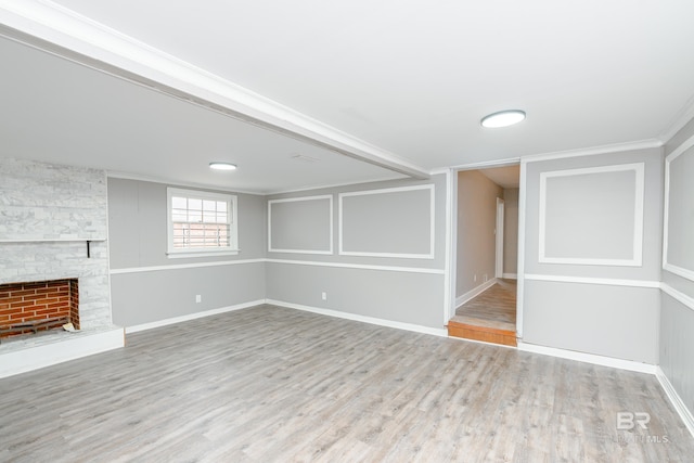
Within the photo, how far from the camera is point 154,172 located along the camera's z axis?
4.32 metres

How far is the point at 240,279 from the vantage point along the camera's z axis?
598 cm

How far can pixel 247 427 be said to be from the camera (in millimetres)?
2295

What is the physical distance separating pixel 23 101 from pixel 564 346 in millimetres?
5202

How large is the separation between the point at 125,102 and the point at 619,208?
448cm

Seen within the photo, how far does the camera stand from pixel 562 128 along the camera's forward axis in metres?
2.69

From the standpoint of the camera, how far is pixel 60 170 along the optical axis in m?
3.82

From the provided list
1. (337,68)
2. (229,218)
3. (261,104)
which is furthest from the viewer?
(229,218)

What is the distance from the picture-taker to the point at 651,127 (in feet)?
8.80

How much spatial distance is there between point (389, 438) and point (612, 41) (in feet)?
8.52

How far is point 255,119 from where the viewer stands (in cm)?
204

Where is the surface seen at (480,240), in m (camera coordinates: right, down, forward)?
(2.72, 0.18, 6.36)

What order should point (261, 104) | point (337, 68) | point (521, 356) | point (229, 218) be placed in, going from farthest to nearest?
point (229, 218)
point (521, 356)
point (261, 104)
point (337, 68)

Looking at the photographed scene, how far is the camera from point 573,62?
5.35 feet

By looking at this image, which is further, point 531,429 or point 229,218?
point 229,218

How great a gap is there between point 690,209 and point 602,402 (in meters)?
1.67

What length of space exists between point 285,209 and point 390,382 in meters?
4.00

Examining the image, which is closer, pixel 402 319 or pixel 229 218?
pixel 402 319

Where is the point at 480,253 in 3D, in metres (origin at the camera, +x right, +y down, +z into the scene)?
(2.73, 0.44, 6.38)

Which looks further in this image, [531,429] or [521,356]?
[521,356]

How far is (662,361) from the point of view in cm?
296

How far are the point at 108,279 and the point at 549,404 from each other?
5242mm

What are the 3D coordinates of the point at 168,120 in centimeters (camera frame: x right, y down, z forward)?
(-134, -83, 236)
